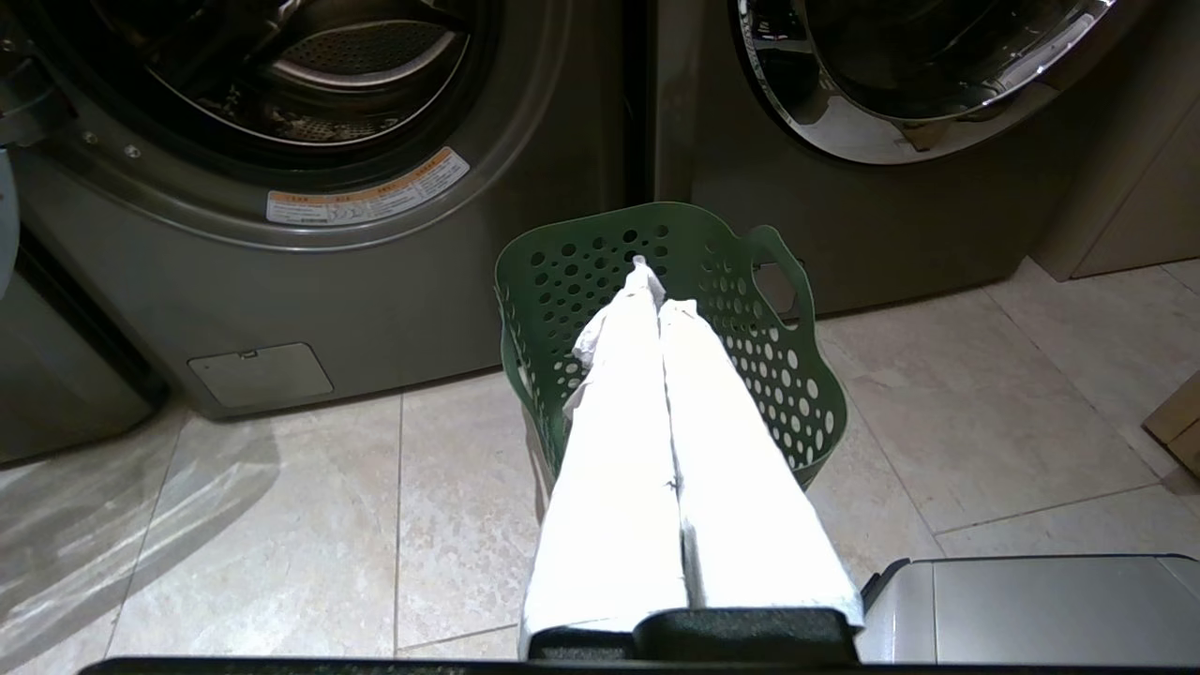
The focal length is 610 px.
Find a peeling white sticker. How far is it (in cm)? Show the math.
Location: (385, 200)
Opposite edges: (268, 219), (468, 168)
Size in the image = √((468 - 268)² + (219 - 168)²) = 206 px
Physical size ≈ 24.5 cm
Distance = focal length × physical size / size in the image = 610 × 24.5 / 206 = 72.5 cm
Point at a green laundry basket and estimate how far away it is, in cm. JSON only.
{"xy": [564, 265], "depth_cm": 76.1}
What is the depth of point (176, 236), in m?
0.682
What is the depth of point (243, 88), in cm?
101.8
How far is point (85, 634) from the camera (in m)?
0.715
